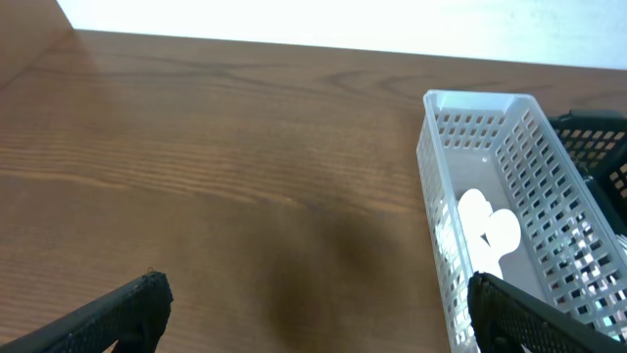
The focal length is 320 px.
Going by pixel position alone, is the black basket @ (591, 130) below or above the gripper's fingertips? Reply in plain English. The black basket @ (591, 130) appears above the gripper's fingertips in the photo.
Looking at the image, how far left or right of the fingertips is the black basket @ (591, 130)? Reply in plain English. It comes to 309 mm to the right.
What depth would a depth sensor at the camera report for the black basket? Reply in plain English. Somewhere near 353 mm.
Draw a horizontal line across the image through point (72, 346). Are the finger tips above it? Yes.
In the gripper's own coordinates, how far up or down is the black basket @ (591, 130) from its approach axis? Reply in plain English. You'd move 37 mm down.
